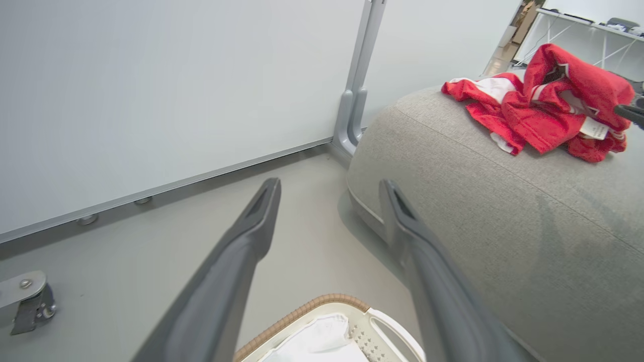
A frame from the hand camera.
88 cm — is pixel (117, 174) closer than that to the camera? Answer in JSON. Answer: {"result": true}
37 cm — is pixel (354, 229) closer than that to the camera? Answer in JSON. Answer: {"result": false}
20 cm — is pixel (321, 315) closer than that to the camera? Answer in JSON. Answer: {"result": false}
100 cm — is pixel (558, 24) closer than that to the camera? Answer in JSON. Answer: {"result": false}
